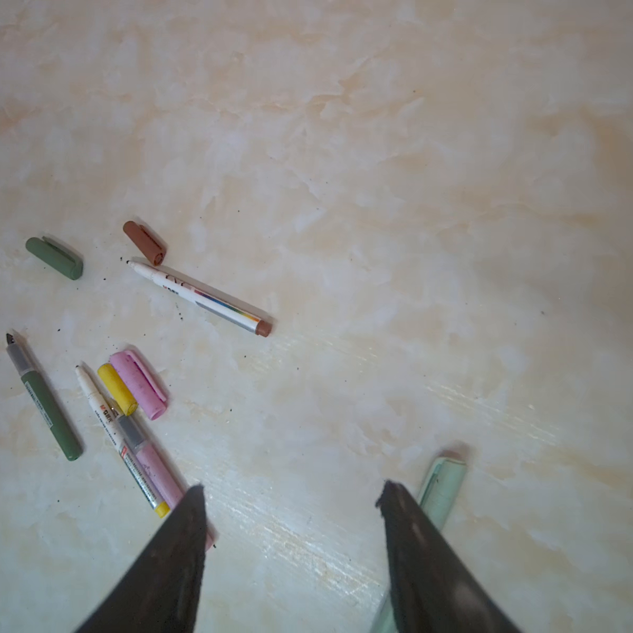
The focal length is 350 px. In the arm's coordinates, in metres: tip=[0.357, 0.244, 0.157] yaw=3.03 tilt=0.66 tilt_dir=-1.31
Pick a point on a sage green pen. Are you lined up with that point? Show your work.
Sage green pen: pixel (446, 481)
Going straight down, the gripper lands at: (349, 413)
Offset right in the image ≈ 0.055 m
Offset up in the image ≈ -0.034 m
Image right, in the arm's axes = (cos(yaw), sin(yaw)) = (cos(3.03), sin(3.03)) = (-0.994, 0.111)
Image up, in the arm's axes = (-sin(yaw), cos(yaw)) = (-0.111, -0.994)
Move = offset right × image right + offset up × image up = 0.055 × (-0.994, 0.111) + (-0.034) × (-0.111, -0.994) = (-0.051, 0.040) m
Goal = tip + move = (0.357, 0.244) + (-0.051, 0.040) = (0.306, 0.284) m
Distance to move = √((-0.051)² + 0.040²) = 0.065 m
Lined up (within 0.02 m)? 0.065 ≥ 0.02, so no
